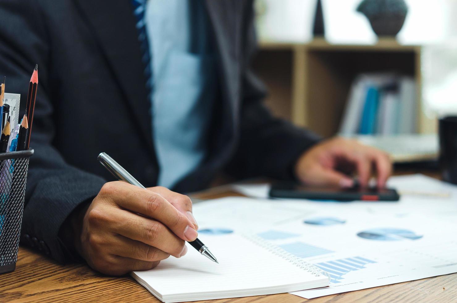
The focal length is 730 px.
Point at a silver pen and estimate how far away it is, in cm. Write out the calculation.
Location: (134, 181)
Endpoints: (100, 153), (218, 263)
Size in pixels = √((218 − 100)² + (263 − 153)²) = 161 px
Actual size ≈ 14.1 cm
Depth = focal length × actual size / size in pixels = 730 × 14.1 / 161 = 63.9 cm
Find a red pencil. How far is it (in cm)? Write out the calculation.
Location: (31, 102)
Endpoints: (27, 149), (35, 65)
Size in pixels = √((35 − 27)² + (149 − 65)²) = 84 px
Actual size ≈ 6.8 cm
Depth = focal length × actual size / size in pixels = 730 × 6.8 / 84 = 59.1 cm
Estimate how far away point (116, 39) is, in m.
0.927
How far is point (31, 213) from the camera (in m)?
0.681
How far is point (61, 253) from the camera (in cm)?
65.2
